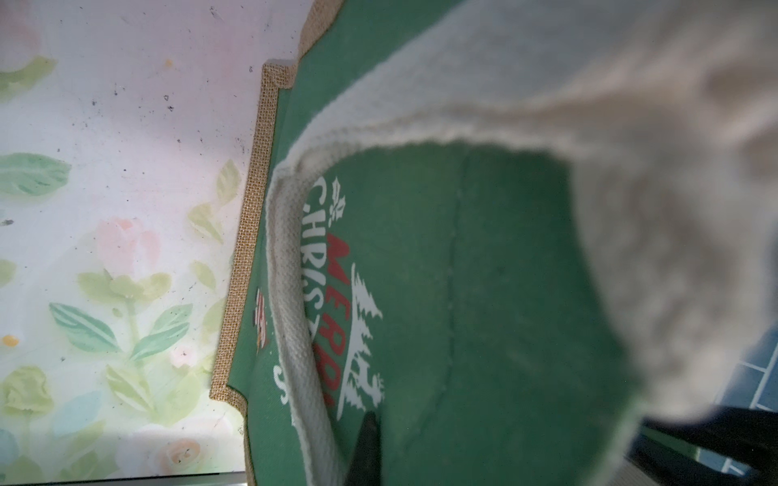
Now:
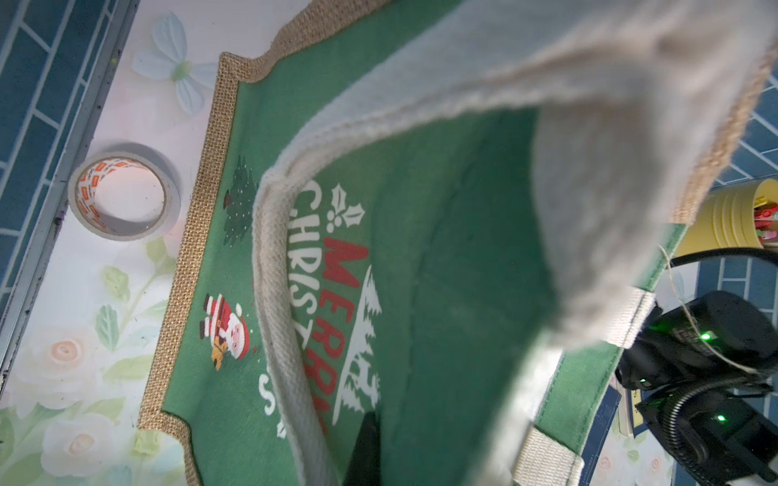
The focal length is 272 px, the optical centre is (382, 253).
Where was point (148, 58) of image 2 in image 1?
out of view
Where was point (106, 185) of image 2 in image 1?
out of view
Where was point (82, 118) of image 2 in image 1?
out of view
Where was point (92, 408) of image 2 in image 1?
out of view
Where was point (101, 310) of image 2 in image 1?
out of view
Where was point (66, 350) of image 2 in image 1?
out of view
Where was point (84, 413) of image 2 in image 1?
out of view
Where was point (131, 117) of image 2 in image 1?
out of view
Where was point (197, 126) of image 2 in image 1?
out of view
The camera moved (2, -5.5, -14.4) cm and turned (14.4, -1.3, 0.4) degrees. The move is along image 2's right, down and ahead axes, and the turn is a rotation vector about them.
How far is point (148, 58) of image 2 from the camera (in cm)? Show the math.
Same point in image 1: out of view, so can't triangulate
Depth ≈ 32.5 cm
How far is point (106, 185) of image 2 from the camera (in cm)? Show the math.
Same point in image 1: out of view, so can't triangulate
Depth ≈ 30.8 cm
